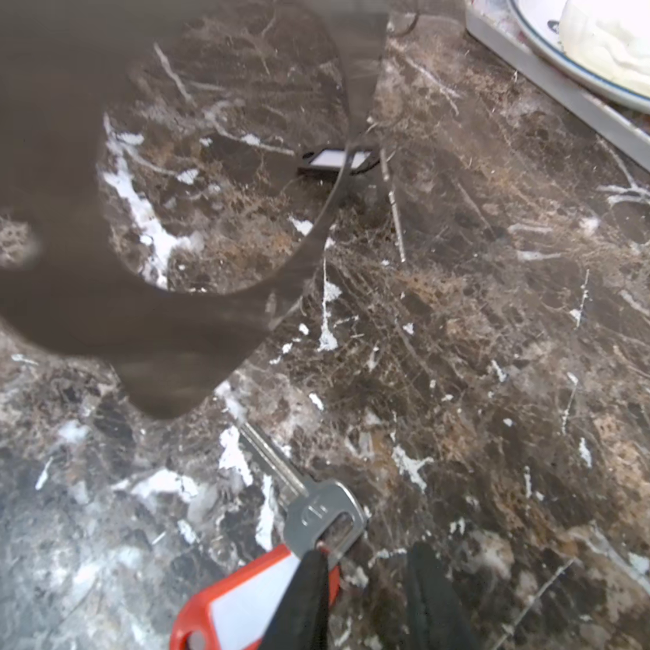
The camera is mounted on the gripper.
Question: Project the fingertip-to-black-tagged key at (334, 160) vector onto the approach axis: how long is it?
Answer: 15.9 cm.

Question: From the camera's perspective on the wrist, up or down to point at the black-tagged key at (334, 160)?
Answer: Up.

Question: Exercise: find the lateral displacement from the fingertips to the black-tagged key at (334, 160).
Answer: Left by 1.4 cm.

